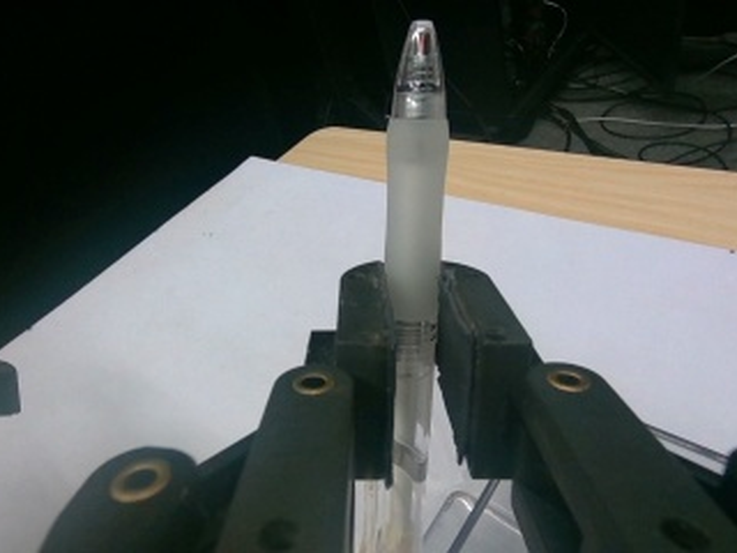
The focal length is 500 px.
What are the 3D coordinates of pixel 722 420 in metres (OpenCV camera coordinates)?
(0.138, 0.056, 0.194)

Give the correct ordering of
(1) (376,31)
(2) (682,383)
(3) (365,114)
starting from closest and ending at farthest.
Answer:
1. (2) (682,383)
2. (1) (376,31)
3. (3) (365,114)

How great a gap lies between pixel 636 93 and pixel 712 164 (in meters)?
0.432

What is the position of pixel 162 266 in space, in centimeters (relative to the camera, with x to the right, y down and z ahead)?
(-16.3, -0.8, 39.4)

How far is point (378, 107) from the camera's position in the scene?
56.38 inches

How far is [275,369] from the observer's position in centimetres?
28.2

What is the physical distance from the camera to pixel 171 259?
1.305 ft

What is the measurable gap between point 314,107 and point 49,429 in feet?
3.831

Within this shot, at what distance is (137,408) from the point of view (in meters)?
0.290

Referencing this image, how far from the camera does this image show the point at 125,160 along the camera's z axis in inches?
33.46

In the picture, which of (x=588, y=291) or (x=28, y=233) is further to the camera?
(x=28, y=233)

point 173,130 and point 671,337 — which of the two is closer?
point 671,337

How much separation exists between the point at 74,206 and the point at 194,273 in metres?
0.536

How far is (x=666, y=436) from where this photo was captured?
0.196 meters

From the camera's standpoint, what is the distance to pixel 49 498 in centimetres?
26.1

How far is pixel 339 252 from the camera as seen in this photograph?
344 millimetres

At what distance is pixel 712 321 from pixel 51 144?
33.31 inches
